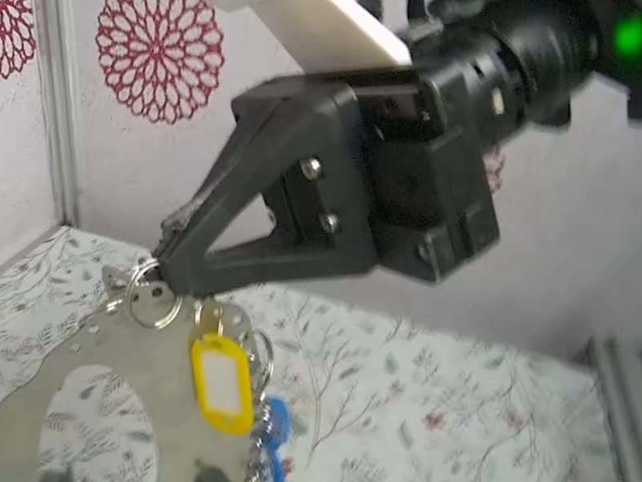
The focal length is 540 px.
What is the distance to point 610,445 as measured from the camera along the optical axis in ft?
2.119

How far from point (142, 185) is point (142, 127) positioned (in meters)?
0.092

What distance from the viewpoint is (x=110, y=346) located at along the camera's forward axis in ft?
0.628

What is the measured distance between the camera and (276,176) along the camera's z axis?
197mm

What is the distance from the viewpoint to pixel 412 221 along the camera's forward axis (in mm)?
212

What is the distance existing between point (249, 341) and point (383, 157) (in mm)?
84

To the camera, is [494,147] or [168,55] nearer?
[494,147]

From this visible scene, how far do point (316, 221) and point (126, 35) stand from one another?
0.646 m

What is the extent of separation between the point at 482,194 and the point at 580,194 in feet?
1.786

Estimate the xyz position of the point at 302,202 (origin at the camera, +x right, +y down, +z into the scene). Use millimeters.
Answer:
(-9, -14, 217)

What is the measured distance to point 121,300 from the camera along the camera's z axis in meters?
0.190

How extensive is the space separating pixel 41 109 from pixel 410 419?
639 millimetres

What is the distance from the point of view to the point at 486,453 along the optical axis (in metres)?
0.599

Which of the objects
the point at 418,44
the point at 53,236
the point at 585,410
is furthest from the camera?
the point at 53,236

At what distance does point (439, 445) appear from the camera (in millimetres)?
595

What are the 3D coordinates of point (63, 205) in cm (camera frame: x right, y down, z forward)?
(-43.6, -5.2, 85.9)

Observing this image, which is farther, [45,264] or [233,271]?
[45,264]

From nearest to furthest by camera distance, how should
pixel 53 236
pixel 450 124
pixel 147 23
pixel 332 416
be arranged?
1. pixel 450 124
2. pixel 332 416
3. pixel 147 23
4. pixel 53 236

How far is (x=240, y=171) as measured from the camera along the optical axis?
20.1cm

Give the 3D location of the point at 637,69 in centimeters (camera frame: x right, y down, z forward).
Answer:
(11.3, -6.3, 25.5)

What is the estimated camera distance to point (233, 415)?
22.4cm

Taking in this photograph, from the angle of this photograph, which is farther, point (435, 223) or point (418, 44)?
point (418, 44)

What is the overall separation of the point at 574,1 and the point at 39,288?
658mm
